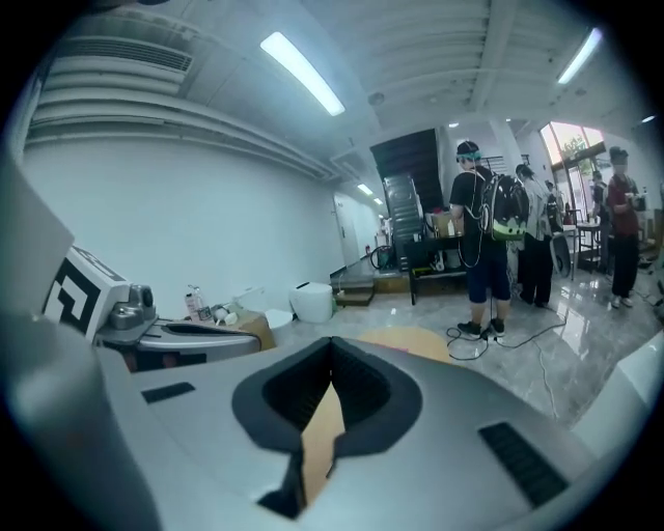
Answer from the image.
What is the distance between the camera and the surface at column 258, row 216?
That's 188 cm.
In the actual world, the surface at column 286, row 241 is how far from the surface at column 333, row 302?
Roughly 114 cm.
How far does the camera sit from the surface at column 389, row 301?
It's about 224 cm away.
